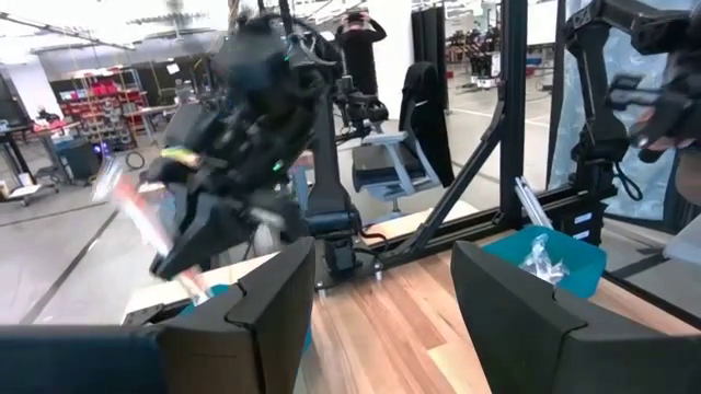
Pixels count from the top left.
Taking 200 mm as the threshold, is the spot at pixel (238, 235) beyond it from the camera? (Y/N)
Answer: Y
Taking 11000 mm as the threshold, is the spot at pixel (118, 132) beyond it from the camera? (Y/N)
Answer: N
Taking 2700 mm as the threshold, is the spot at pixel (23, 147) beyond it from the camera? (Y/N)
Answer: Y
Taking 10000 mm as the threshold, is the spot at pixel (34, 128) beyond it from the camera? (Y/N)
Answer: N
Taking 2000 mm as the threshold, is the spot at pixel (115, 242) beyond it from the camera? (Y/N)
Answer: Y
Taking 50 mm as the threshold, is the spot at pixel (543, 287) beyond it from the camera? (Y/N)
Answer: Y
